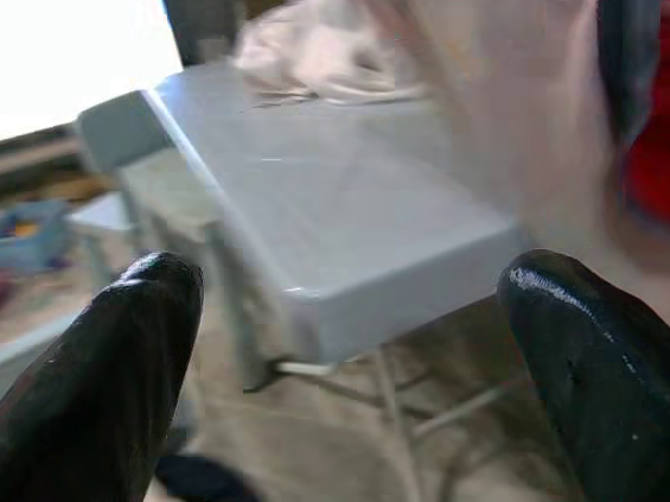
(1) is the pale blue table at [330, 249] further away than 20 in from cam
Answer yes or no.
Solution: No.
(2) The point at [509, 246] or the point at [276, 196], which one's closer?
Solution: The point at [509, 246], by the look of it.
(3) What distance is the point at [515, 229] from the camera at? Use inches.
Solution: Somewhere near 10.6 in.
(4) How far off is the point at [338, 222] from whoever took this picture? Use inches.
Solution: 11.4 in.
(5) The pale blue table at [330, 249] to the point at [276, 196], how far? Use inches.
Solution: Estimated: 3.3 in.
